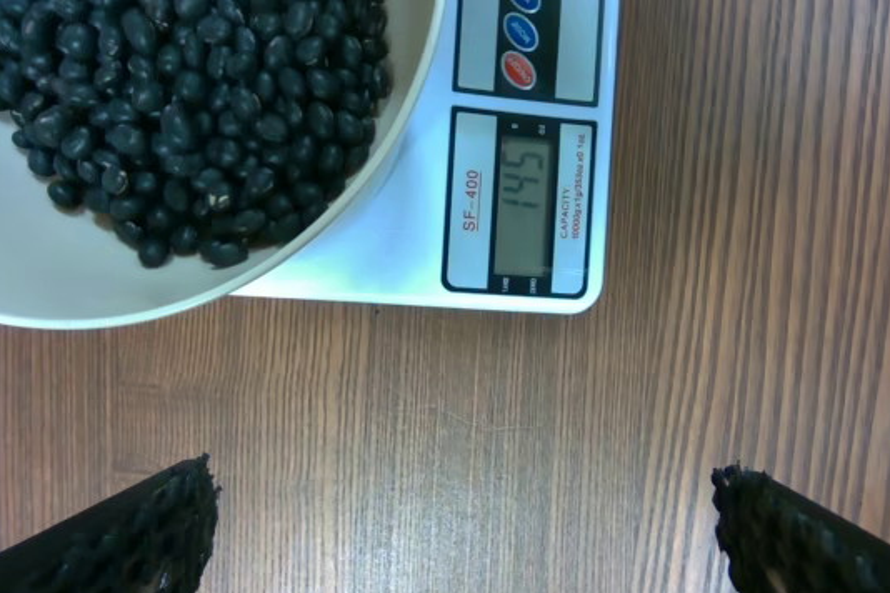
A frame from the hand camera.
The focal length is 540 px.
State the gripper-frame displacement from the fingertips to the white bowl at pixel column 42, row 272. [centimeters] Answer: Left: 11.8 centimetres, then up: 1.5 centimetres, then forward: 6.3 centimetres
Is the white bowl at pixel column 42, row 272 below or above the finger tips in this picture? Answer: Above
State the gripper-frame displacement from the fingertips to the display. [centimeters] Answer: Right: 1.6 centimetres, then up: 0.3 centimetres, then forward: 12.0 centimetres
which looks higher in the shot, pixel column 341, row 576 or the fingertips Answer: The fingertips
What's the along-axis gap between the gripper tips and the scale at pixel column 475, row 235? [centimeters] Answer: About 11.9 centimetres
